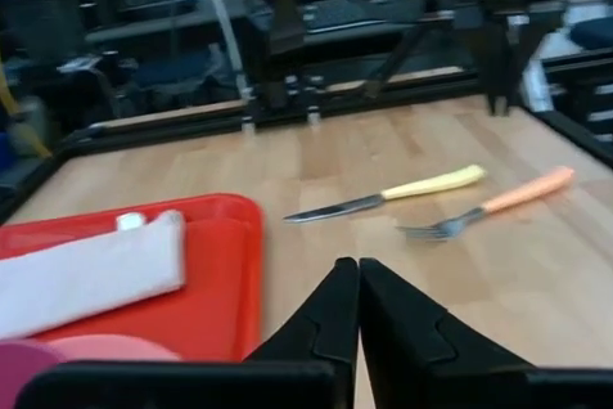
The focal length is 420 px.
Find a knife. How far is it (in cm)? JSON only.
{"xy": [450, 181], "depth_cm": 43.8}
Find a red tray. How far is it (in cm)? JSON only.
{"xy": [198, 319], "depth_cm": 33.1}
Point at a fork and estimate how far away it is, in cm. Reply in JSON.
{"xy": [553, 181], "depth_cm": 41.1}
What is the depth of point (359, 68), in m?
0.925
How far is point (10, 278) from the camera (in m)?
0.394
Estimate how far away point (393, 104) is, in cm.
67.0
